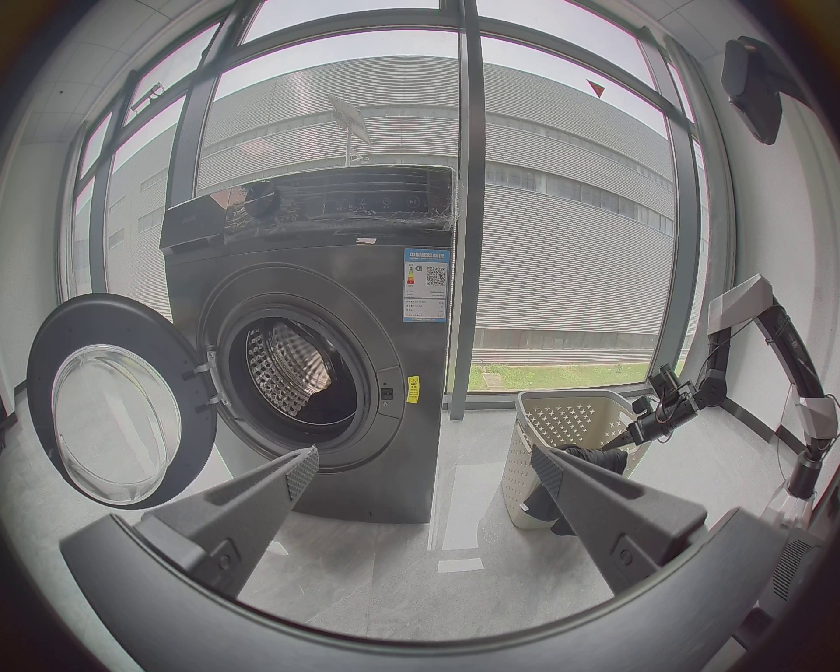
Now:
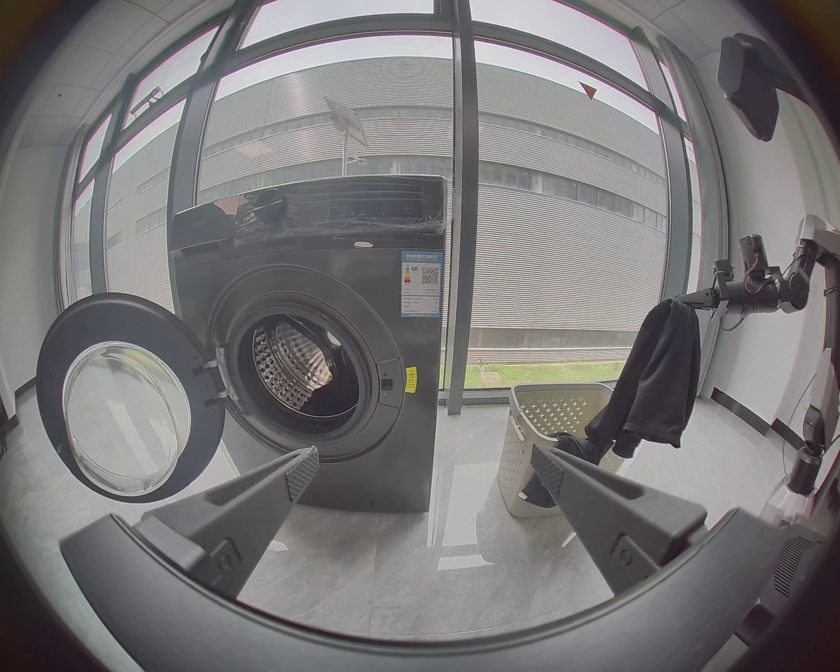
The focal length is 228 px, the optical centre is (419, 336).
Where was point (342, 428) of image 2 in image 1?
[340, 437]
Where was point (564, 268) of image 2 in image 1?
[569, 271]
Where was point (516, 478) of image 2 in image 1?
[520, 489]
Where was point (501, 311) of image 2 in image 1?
[505, 313]
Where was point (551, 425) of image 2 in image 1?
[557, 433]
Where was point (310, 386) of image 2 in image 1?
[308, 390]
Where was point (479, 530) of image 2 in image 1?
[480, 539]
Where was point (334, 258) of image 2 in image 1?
[331, 256]
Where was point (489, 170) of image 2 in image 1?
[492, 170]
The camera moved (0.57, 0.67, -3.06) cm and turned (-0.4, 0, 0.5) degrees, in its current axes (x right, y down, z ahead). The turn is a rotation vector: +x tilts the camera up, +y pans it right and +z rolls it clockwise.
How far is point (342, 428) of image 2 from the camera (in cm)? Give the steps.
In image 1: (340, 437)
Lens distortion: too large to triangulate
Depth by eye ≈ 46.8 cm
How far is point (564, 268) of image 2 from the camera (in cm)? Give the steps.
In image 1: (569, 271)
Lens distortion: too large to triangulate
Depth by eye ≈ 98.9 cm
